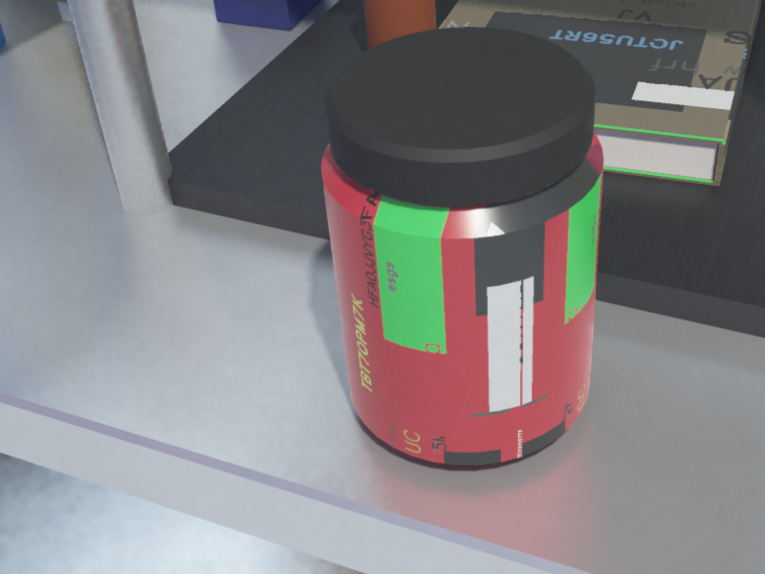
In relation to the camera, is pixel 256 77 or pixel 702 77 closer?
pixel 702 77

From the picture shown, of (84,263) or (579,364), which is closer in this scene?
(579,364)

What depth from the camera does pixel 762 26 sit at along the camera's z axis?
1.498 ft

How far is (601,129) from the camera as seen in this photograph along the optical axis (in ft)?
1.212

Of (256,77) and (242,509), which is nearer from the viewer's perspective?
(242,509)

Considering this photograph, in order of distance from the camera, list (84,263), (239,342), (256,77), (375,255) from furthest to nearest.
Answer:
(256,77) → (84,263) → (239,342) → (375,255)

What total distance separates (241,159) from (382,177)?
0.175 metres

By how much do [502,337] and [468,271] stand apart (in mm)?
22

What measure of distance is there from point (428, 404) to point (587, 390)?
0.052 meters

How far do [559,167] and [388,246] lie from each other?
1.66 inches

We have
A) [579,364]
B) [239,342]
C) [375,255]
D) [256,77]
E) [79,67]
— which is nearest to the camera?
[375,255]

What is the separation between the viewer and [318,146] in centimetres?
40.7

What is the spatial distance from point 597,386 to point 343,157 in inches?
4.45

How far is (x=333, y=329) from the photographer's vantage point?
1.118ft

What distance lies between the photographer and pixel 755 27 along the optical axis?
17.96 inches

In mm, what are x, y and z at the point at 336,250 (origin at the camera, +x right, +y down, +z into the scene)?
(-12, -9, 267)

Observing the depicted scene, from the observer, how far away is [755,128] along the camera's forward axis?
394 mm

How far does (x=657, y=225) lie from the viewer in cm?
35.2

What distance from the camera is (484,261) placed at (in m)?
0.242

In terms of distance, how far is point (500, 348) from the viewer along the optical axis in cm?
25.9

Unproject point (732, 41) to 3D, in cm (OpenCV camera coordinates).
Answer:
(13.3, -9.3, 41.0)

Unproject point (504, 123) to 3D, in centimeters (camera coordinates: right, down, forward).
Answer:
(2.7, -3.6, 23.6)

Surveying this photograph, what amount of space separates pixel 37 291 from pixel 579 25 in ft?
0.761
